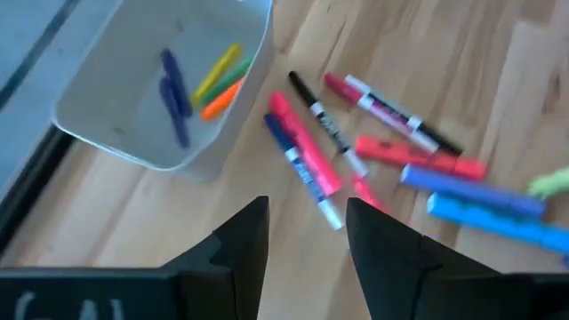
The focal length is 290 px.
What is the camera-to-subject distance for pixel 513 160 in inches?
10.84

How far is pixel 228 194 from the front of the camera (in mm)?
290

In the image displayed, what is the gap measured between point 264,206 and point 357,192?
0.656 feet

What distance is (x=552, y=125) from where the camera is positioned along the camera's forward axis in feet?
0.922

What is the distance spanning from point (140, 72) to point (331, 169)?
232 mm

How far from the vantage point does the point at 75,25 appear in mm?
1485

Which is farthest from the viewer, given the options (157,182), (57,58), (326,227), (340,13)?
(57,58)

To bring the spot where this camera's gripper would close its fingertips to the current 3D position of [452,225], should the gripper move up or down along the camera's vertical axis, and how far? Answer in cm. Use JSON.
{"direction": "down", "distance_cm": 3.9}

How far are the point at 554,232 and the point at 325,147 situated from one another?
208mm

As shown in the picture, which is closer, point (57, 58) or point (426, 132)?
point (426, 132)

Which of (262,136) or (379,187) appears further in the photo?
(262,136)

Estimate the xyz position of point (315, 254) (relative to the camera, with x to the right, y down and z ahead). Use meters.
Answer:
(0.027, 0.086, 0.268)

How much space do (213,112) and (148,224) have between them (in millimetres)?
133

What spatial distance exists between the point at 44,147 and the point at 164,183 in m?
0.141

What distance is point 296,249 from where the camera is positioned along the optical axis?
270 millimetres

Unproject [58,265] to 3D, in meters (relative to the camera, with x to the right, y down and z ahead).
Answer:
(-0.228, 0.103, 0.285)

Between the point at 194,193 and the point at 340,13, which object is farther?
the point at 340,13

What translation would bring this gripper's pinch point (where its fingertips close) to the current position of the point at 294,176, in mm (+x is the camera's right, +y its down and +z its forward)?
(-2, -5, 180)

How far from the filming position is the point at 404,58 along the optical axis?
31.5 cm

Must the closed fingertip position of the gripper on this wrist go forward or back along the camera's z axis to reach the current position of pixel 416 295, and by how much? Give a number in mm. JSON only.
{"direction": "back", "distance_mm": 47}

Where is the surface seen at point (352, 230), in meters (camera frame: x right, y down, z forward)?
(0.023, 0.023, 0.098)

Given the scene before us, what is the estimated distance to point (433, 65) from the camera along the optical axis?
12.20 inches

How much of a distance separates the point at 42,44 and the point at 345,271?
1918mm

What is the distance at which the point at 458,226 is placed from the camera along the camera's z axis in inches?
10.36

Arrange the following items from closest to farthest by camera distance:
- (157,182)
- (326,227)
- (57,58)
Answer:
(326,227) < (157,182) < (57,58)

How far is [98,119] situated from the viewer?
28.4 cm

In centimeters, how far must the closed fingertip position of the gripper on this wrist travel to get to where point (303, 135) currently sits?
18.1
